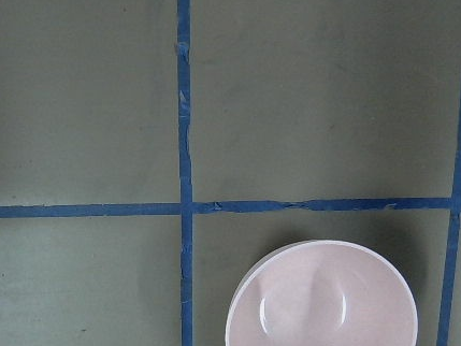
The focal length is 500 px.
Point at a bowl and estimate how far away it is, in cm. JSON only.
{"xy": [322, 321], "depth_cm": 44.3}
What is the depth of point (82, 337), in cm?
44.2
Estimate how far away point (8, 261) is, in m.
0.426
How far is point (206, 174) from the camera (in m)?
0.418
